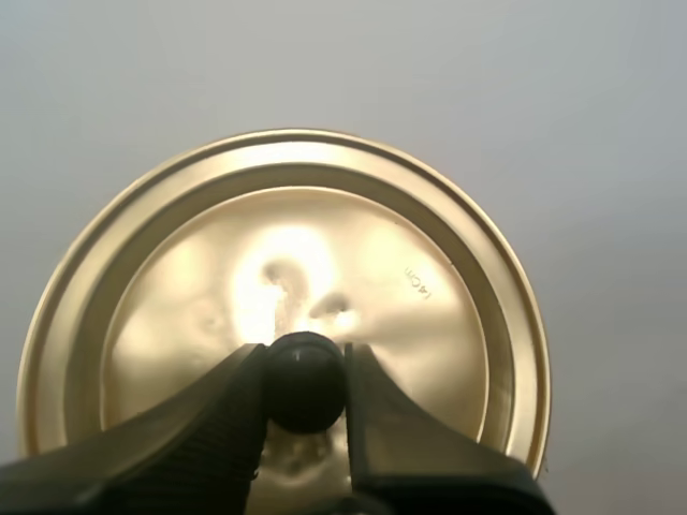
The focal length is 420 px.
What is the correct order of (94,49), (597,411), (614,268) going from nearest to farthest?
(94,49), (614,268), (597,411)

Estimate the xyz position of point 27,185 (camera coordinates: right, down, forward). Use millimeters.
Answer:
(-259, -57, 331)

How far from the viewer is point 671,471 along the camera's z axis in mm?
472

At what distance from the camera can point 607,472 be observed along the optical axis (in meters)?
0.469

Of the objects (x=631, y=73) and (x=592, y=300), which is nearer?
(x=631, y=73)

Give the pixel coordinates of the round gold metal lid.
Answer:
(354,247)

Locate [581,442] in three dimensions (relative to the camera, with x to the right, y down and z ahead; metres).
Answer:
(0.249, 0.202, 0.448)

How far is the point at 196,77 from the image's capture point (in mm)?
308

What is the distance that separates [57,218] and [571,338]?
1.531ft

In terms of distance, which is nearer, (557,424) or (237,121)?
(237,121)

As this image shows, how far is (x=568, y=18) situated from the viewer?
0.977ft

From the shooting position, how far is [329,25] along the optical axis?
0.977 ft

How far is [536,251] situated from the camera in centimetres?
35.6

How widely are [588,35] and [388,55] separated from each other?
0.483ft

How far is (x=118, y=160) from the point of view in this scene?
0.326 meters

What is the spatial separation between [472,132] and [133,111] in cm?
26.0

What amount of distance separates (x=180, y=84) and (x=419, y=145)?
0.607ft

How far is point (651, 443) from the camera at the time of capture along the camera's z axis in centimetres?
45.4
